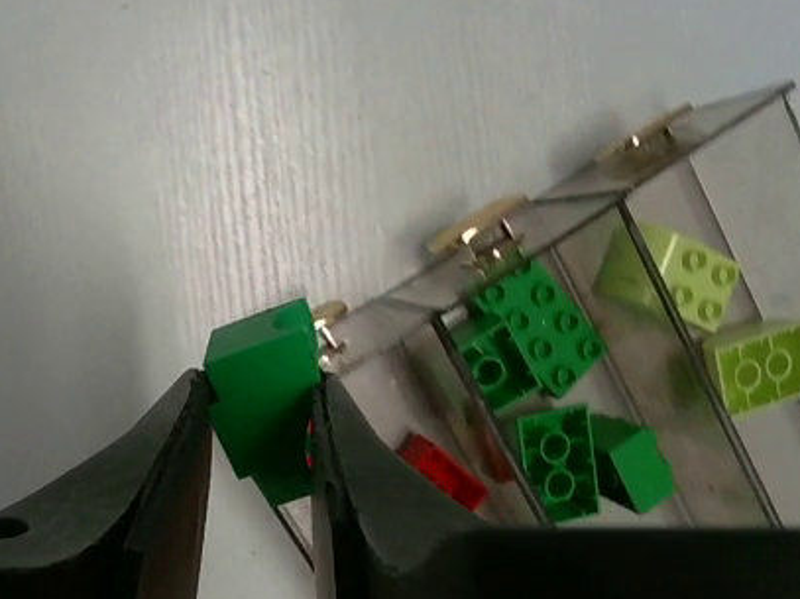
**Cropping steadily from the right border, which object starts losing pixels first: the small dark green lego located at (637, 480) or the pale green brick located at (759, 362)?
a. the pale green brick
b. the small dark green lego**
a. the pale green brick

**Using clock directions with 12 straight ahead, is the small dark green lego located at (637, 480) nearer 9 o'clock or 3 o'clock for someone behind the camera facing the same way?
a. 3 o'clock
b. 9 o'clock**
a. 3 o'clock

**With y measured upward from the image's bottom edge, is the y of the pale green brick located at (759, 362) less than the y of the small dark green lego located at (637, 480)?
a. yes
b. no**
b. no

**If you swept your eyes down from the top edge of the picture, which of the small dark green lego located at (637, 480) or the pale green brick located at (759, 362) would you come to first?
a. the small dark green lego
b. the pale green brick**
b. the pale green brick

